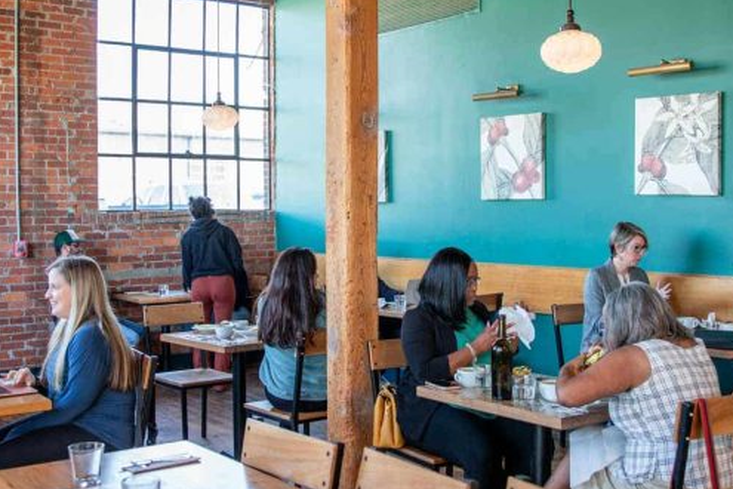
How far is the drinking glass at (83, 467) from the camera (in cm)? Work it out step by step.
Edge pixels: (86, 441), (86, 487)
Physical size ≈ 12.4 cm
Apparent size = 487 - 441 = 46 px
Focal length ≈ 900 px
Depth = focal length · physical size / apparent size = 900 · 12.4 / 46 = 242.6 cm
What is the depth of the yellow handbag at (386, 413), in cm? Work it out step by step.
Edge pixels: (382, 385), (395, 450)
Physical size ≈ 28.3 cm
Apparent size = √((395 - 382)² + (450 - 385)²) = 66 px
Depth = focal length · physical size / apparent size = 900 · 28.3 / 66 = 385.9 cm
